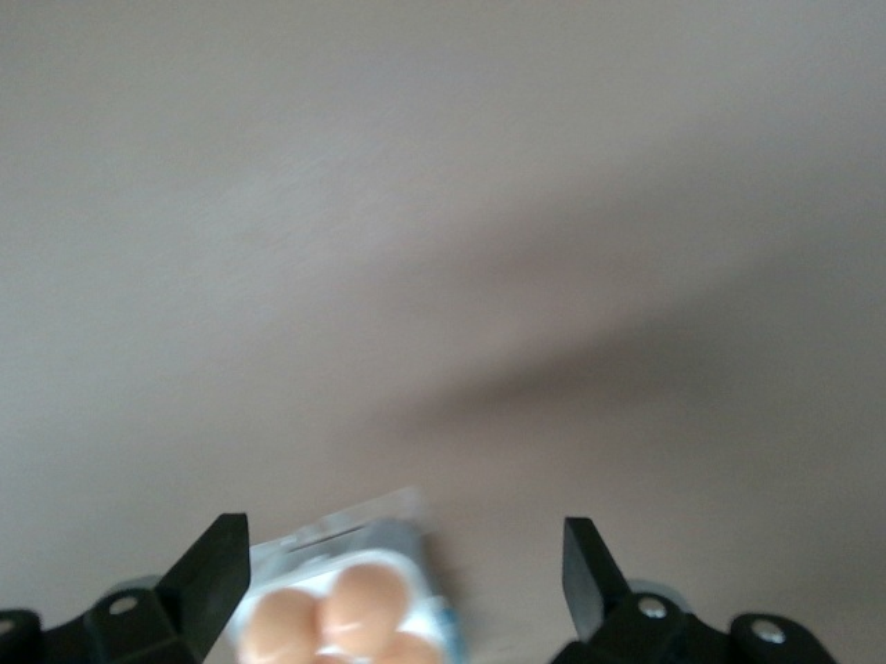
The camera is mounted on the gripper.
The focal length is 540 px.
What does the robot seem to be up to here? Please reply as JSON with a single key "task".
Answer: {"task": "possibly reaching toward or handling a pack of eggs"}
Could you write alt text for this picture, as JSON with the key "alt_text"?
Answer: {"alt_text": "Two black gripper fingers at the bottom of the frame, with a blurry clear pack of brown eggs between them on a plain greyish-beige surface."}
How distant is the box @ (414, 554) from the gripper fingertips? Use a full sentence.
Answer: The separation between the fingertips and the box @ (414, 554) measures 0.132 metres.
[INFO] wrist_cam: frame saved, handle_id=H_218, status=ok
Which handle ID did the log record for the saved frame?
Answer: The handle ID is H_218.
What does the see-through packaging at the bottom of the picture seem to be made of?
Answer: It looks like it's made of clear plastic.
